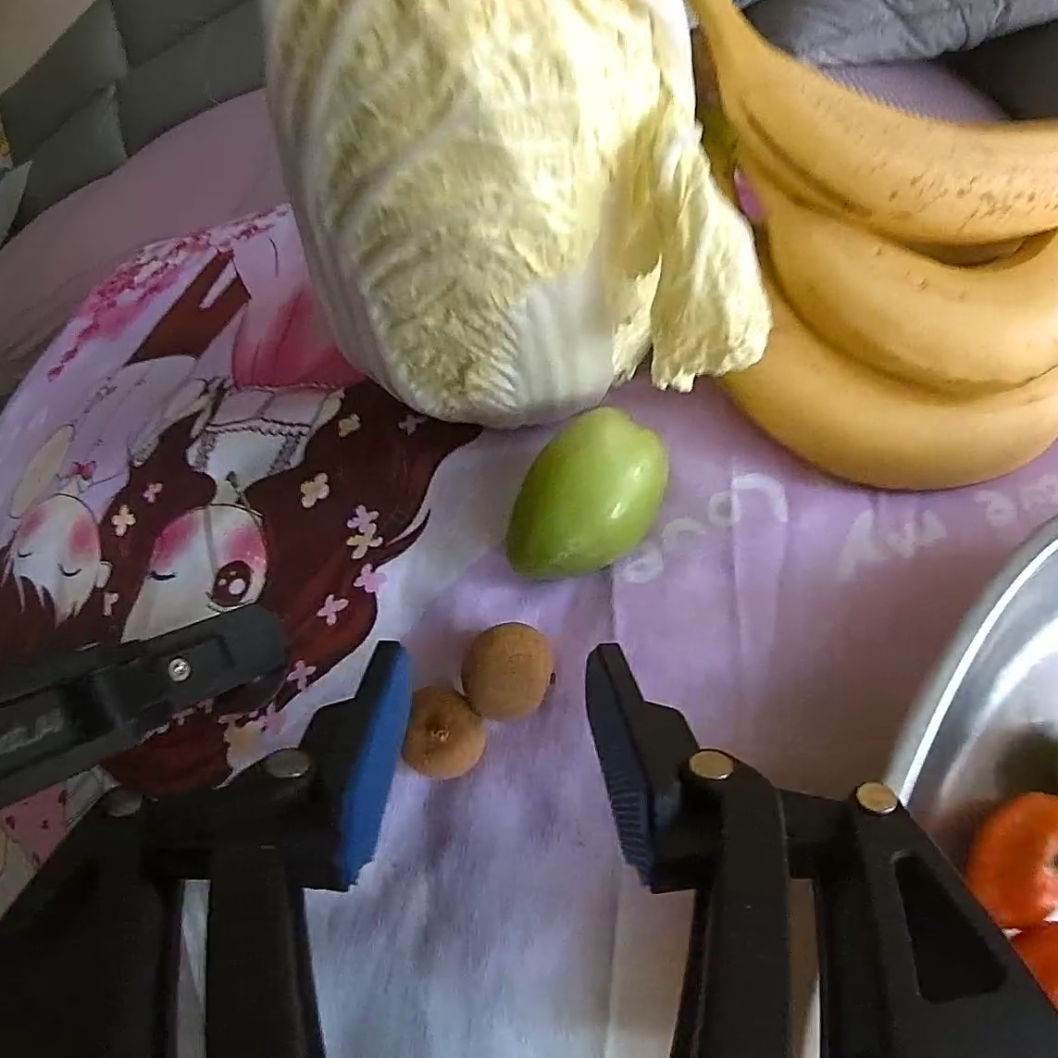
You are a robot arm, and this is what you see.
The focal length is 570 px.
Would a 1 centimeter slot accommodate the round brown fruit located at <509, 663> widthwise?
Nope
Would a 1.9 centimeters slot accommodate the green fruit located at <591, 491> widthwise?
Nope
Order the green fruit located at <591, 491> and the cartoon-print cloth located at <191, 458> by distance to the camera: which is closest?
green fruit
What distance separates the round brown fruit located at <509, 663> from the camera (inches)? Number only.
5.7
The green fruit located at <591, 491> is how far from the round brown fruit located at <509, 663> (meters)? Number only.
0.049
